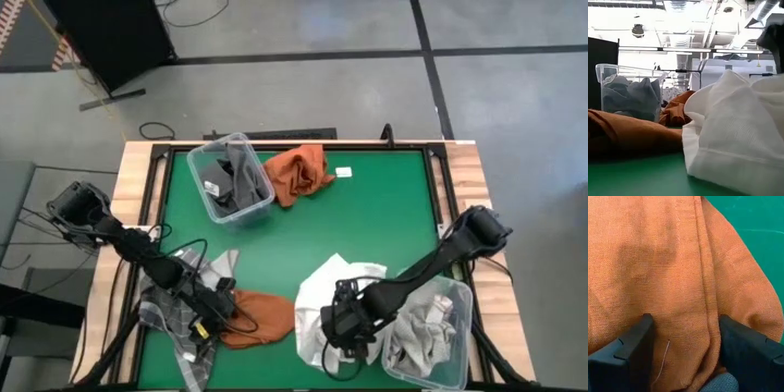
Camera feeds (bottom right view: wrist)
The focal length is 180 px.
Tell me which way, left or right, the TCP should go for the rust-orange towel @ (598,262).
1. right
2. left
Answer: 2. left
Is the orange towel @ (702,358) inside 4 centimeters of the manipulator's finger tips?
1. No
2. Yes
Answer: 2. Yes
